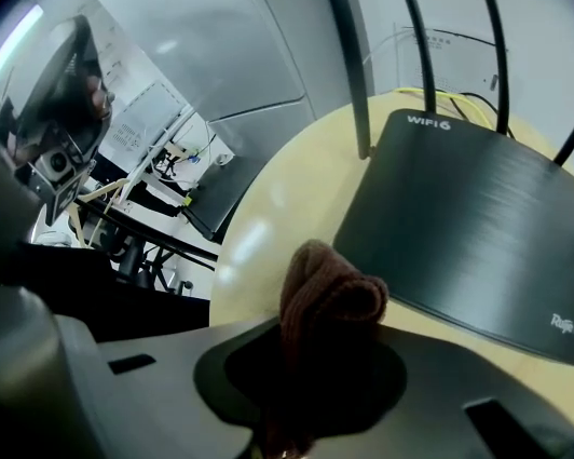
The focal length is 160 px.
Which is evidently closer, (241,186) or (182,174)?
(241,186)

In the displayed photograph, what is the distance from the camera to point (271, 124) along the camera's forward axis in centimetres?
47.6

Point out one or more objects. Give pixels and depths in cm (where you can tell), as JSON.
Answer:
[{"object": "cloth", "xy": [330, 302], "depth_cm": 7.8}, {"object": "bare yellow desk", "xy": [264, 255], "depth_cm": 17.2}, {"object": "flat dark router", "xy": [465, 232]}]

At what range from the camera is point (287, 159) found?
0.726 ft

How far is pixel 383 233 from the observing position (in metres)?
0.085

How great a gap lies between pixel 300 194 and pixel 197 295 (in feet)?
4.321

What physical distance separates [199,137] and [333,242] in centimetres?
289.9

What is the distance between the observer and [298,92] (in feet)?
1.115

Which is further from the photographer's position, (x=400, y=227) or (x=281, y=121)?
(x=281, y=121)

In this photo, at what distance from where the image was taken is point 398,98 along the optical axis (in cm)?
18.5

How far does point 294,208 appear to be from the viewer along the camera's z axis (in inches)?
7.14

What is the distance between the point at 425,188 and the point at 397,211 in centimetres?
2.7

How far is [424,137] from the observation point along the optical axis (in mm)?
94

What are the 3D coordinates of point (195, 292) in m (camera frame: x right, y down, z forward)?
(-0.731, 0.490, 1.175)

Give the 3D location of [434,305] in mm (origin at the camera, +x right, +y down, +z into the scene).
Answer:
(74, 39, 58)

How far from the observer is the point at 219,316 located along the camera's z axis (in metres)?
0.166

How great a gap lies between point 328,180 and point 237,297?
6.44 inches

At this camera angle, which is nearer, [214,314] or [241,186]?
[214,314]
